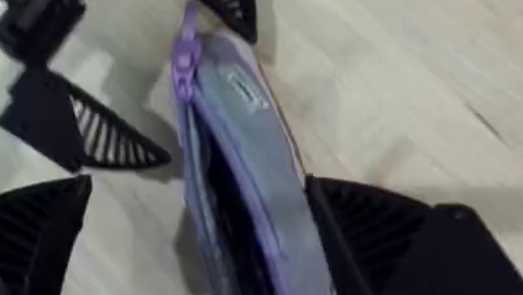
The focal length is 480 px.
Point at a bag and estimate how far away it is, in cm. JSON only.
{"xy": [284, 279], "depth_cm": 25.6}
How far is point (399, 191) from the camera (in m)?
0.340
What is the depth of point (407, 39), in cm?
34.8
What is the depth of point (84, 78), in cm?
41.9
